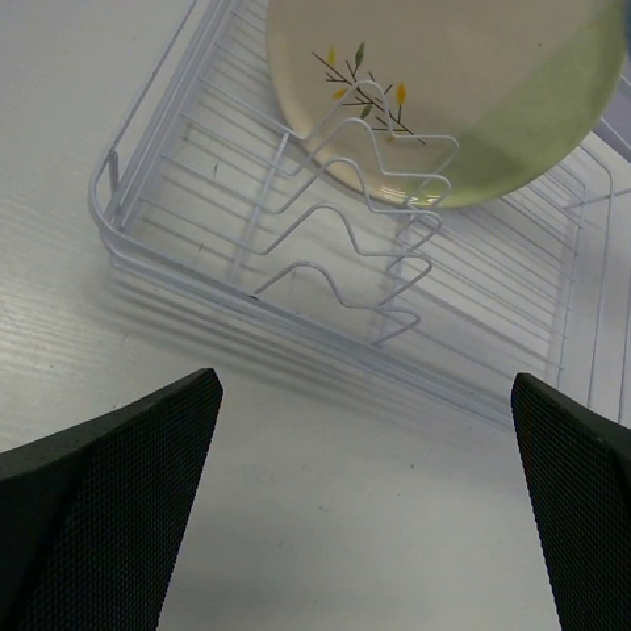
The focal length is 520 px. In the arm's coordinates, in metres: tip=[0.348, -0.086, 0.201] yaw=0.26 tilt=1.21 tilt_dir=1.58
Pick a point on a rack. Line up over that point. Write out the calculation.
Rack: at (444, 303)
Going straight down, the gripper lands at: (195, 414)
Gap right in the picture ≈ 0.186 m
Gap up in the picture ≈ 0.101 m
Picture right, in the arm's axes = (cos(yaw), sin(yaw)) = (cos(0.26), sin(0.26)) = (0.966, 0.257)
Picture up, in the arm's axes = (-sin(yaw), cos(yaw)) = (-0.257, 0.966)
Move = gap right × picture right + gap up × picture up = 0.186 × (0.966, 0.257) + 0.101 × (-0.257, 0.966) = (0.154, 0.145) m
New position = tip + move = (0.348, -0.086) + (0.154, 0.145) = (0.502, 0.059) m
Distance to move = √(0.154² + 0.145²) = 0.212 m
Lined up already (within 0.02 m)? 0.212 ≥ 0.02, so no
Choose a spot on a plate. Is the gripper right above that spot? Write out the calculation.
Plate: at (512, 78)
Going straight down, the gripper lands at: (195, 414)
Gap right in the picture ≈ 0.132 m
Gap up in the picture ≈ 0.203 m
Picture right, in the arm's axes = (cos(yaw), sin(yaw)) = (cos(0.26), sin(0.26)) = (0.966, 0.257)
Picture up, in the arm's axes = (-sin(yaw), cos(yaw)) = (-0.257, 0.966)
Move = gap right × picture right + gap up × picture up = 0.132 × (0.966, 0.257) + 0.203 × (-0.257, 0.966) = (0.075, 0.230) m
New position = tip + move = (0.348, -0.086) + (0.075, 0.230) = (0.423, 0.144) m
Distance to move = √(0.075² + 0.230²) = 0.242 m
Lined up (within 0.02 m)? 0.242 ≥ 0.02, so no
